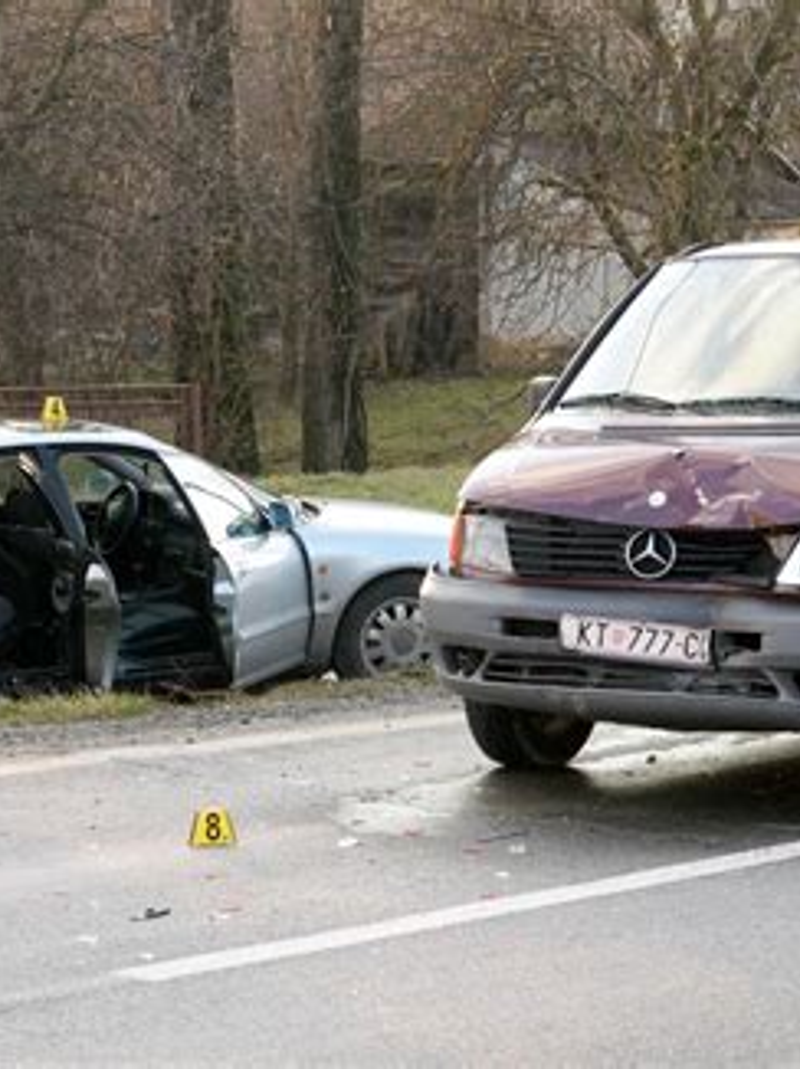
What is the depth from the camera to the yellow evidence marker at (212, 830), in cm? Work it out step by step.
Edge pixels: (188, 833), (236, 833)
Physical span across the view ≈ 15.6 cm
Apparent span = 236 − 188 = 48 px
Focal length ≈ 2240 px
Distance from the camera = focal length × physical span / apparent span = 2240 × 15.6 / 48 = 728.0 cm
